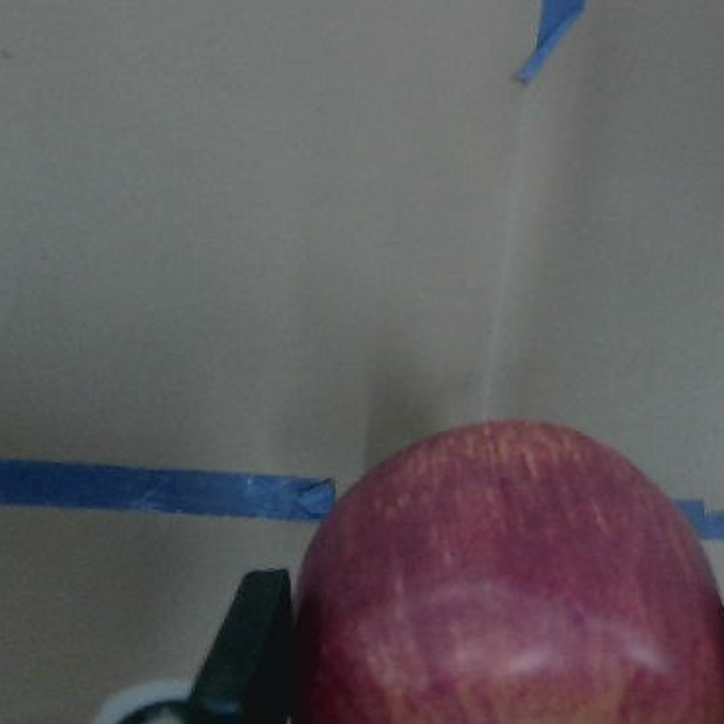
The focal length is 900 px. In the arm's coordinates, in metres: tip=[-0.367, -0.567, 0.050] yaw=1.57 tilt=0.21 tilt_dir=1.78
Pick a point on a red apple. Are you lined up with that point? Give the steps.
Red apple: at (506, 588)
Spot straight below the gripper: (510, 603)
Error right in the picture ≈ -0.004 m
Error up in the picture ≈ 0.008 m
Picture right, in the arm's axes = (cos(yaw), sin(yaw)) = (cos(1.57), sin(1.57)) = (0.001, 1.000)
Picture up, in the arm's axes = (-sin(yaw), cos(yaw)) = (-1.000, 0.001)
Move = error right × picture right + error up × picture up = -0.004 × (0.001, 1.000) + 0.008 × (-1.000, 0.001) = (-0.008, -0.004) m
Goal = tip + move = (-0.367, -0.567) + (-0.008, -0.004) = (-0.375, -0.571) m
Length of the move = √((-0.008)² + (-0.004)²) = 0.009 m
Lined up (within 0.02 m)? 0.009 < 0.02, so yes
